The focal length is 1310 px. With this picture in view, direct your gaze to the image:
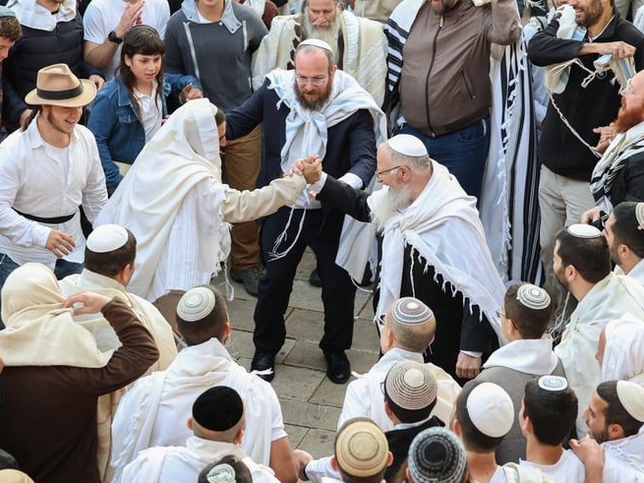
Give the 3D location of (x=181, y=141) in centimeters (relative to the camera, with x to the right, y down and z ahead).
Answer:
(-73, -52, 677)

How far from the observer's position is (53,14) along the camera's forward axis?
25.6ft

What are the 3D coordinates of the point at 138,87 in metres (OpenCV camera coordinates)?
(-1.04, -0.87, 7.37)

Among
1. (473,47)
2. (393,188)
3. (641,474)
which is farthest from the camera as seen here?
(473,47)

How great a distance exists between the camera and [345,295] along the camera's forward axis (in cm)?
743

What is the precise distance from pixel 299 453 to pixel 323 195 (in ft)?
6.56

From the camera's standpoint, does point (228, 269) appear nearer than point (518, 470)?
No

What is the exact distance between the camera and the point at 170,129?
22.2 feet

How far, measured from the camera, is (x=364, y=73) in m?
8.06

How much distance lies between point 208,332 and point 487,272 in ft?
6.96

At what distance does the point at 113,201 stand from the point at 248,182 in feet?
4.58

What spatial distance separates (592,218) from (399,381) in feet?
8.49

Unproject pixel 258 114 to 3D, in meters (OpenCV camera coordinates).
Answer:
(-0.37, -0.73, 7.48)

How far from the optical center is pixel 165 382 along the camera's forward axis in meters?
4.79

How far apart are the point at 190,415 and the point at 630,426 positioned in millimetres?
1562

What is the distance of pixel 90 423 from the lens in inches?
199

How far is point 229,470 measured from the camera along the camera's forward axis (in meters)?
3.92

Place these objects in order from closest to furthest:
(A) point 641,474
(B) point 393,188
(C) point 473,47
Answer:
(A) point 641,474 → (B) point 393,188 → (C) point 473,47

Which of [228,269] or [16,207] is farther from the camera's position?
[228,269]

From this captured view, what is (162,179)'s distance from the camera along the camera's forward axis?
22.1 ft

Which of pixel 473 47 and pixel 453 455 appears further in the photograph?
pixel 473 47

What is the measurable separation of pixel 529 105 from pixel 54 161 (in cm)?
289

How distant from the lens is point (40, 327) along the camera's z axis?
191 inches
